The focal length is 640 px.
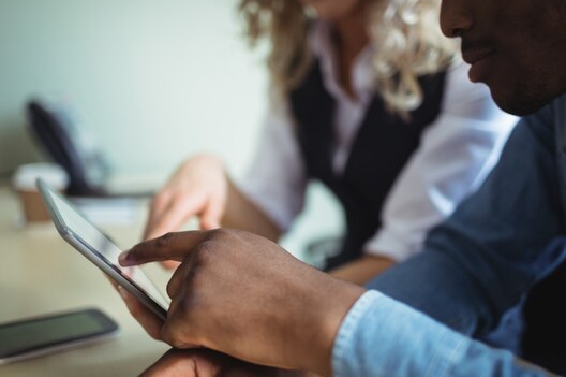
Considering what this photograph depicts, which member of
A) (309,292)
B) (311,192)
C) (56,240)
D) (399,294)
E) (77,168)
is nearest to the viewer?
(309,292)

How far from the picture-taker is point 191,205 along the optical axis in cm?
96

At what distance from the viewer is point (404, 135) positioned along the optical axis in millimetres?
1078

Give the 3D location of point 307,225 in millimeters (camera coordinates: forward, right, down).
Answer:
(2026, 77, 116)

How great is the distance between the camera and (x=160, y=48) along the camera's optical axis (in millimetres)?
1741

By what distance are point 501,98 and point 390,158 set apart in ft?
1.54

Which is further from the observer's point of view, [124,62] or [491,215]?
[124,62]

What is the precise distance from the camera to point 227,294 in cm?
49

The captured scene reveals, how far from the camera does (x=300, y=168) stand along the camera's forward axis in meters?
1.32

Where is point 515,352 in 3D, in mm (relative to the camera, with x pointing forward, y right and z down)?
(946, 345, 244)

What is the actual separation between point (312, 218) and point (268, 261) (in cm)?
154

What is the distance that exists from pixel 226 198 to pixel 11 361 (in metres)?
0.61

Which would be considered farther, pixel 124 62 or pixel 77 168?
pixel 124 62

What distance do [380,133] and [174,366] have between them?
683 millimetres

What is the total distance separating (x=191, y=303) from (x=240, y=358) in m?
0.06

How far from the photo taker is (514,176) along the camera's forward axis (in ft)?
2.70

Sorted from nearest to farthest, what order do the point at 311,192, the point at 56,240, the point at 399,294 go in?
the point at 399,294 < the point at 56,240 < the point at 311,192

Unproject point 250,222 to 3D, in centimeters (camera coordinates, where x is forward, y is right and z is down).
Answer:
(127, -7, 7)

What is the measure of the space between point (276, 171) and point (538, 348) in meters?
0.59

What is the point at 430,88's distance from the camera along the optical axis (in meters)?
1.04

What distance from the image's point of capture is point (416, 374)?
43 centimetres

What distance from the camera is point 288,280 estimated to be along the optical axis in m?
0.48

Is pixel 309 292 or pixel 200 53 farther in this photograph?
pixel 200 53
